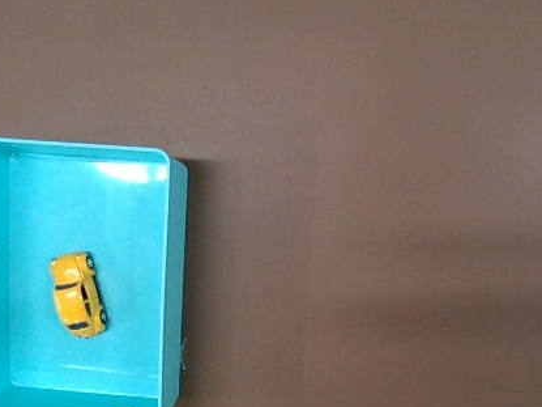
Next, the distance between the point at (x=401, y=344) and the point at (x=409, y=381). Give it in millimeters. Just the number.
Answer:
49
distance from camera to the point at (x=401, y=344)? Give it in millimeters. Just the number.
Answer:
608
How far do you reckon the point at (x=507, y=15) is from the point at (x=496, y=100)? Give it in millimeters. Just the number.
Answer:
97
